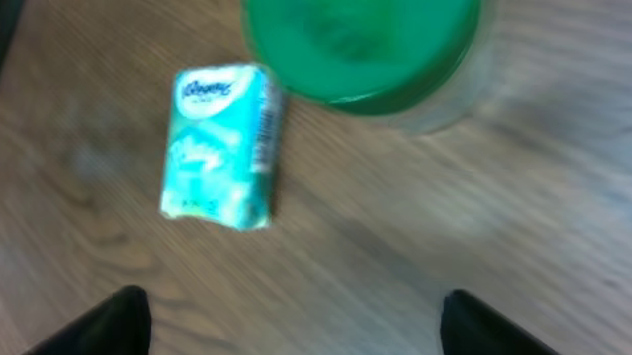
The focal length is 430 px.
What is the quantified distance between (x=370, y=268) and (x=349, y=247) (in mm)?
13

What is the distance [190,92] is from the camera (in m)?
0.201

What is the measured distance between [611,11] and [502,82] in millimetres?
43

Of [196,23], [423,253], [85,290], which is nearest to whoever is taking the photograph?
[423,253]

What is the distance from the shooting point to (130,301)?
84mm

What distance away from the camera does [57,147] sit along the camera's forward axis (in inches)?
11.47

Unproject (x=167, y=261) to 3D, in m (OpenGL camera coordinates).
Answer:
(-0.085, -0.048, -0.246)

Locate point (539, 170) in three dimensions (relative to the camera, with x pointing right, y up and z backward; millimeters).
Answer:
(85, 3, -166)

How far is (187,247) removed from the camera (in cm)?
23.9

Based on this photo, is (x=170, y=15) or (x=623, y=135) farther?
(x=170, y=15)

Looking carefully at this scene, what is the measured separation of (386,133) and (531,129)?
0.057m

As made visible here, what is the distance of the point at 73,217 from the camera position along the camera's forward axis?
28.2 cm

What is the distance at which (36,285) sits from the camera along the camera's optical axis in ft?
0.977

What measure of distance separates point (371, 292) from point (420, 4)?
13.0 centimetres

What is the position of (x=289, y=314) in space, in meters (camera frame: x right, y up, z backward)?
(-0.013, -0.066, -0.211)

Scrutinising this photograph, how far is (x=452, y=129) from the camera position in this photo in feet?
0.589

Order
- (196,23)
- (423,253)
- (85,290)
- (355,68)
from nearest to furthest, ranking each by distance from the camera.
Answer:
(355,68) < (423,253) < (196,23) < (85,290)

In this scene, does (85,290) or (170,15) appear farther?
(85,290)

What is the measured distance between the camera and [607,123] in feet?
0.514

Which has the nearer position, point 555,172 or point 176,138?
point 555,172

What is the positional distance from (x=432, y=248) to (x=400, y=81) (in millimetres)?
99

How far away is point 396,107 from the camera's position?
4.52 inches

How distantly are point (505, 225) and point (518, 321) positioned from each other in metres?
0.036
